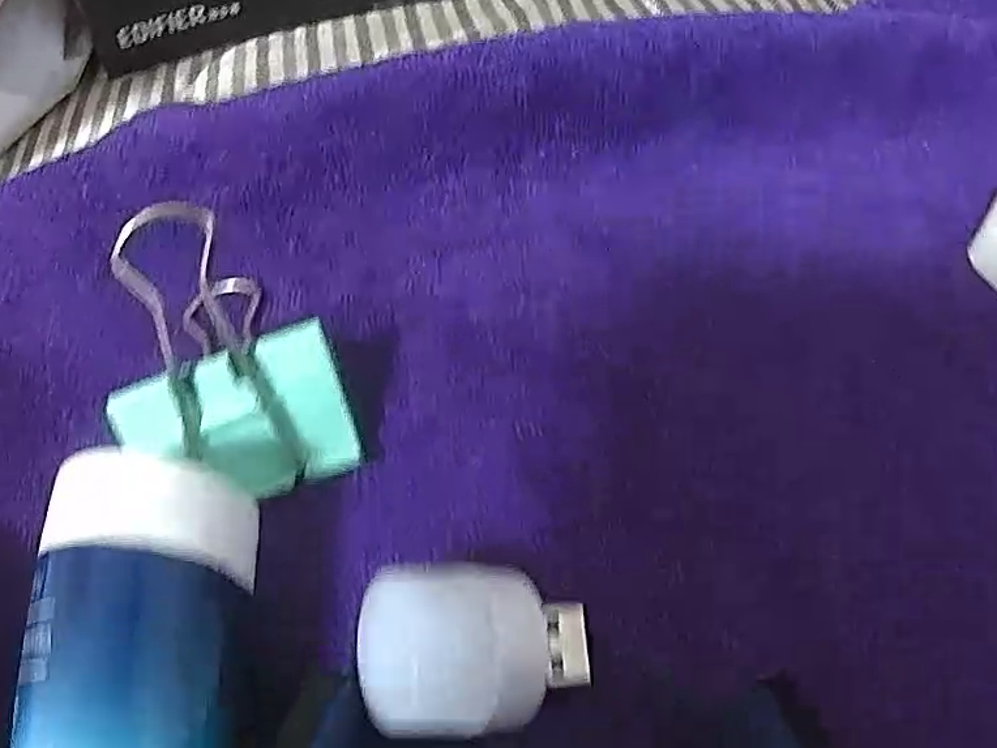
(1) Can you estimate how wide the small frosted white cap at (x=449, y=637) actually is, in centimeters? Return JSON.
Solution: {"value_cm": 2.7}
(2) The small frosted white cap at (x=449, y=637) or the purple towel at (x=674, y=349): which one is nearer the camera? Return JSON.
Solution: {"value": "small frosted white cap"}
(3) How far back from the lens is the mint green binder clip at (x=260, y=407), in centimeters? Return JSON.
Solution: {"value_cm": 13.1}
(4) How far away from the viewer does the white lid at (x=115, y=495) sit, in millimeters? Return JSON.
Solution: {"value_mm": 102}
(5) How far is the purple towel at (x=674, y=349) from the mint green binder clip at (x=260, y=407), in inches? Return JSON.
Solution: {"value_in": 3.1}
